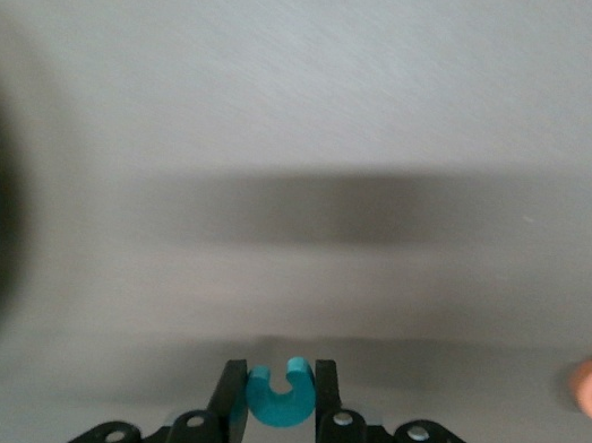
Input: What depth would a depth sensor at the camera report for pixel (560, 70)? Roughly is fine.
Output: roughly 0.15m
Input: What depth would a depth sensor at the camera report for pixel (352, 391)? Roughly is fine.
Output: roughly 0.19m
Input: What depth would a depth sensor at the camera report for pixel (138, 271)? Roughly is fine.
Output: roughly 0.19m
